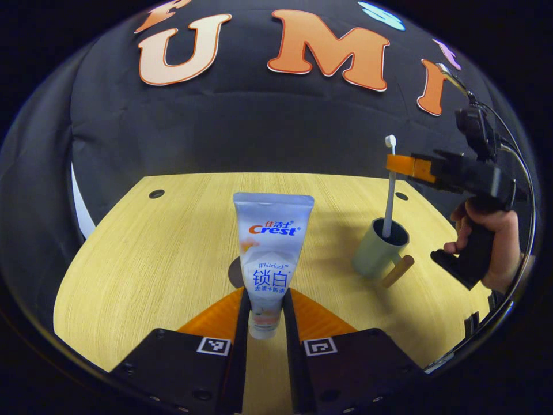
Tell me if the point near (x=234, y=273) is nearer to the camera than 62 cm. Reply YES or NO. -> YES
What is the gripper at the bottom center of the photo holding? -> A white Crest toothpaste tube
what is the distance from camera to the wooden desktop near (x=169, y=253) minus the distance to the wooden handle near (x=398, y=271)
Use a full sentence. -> Along the viewing axis, the wooden desktop near (x=169, y=253) lies beyond the wooden handle near (x=398, y=271) by 8.2 cm.
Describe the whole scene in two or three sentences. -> A wide-angle view shows a light wooden table in front of a dark cloth backdrop decorated with large colorful letters. A gripper in the foreground holds a white tube, while on the right a hand works a second gripper that has a toothbrush at a greenish mug.
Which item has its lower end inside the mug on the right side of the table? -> The toothbrush has its lower end in the mug.
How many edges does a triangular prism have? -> A triangular prism has nine edges.
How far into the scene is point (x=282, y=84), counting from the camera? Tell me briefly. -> Point (x=282, y=84) lies at roughly 42.3 cm from the camera.
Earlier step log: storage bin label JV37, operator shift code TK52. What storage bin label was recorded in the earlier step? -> The storage bin label was JV37.
